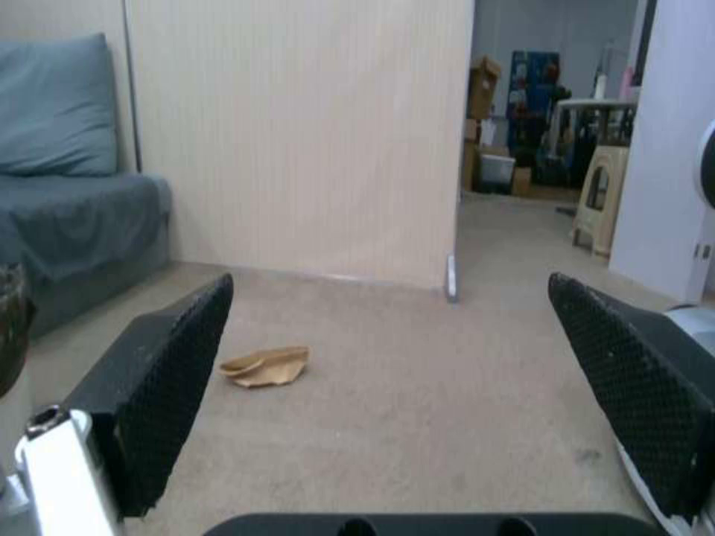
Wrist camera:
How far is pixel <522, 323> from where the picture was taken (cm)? 115.4 cm.
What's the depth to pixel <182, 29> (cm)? 138.0 cm.
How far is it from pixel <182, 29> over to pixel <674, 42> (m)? 2.044 m.
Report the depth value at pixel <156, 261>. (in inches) 60.3 in.
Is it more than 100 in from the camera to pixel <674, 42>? No.
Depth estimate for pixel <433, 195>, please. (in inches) 55.2 in.
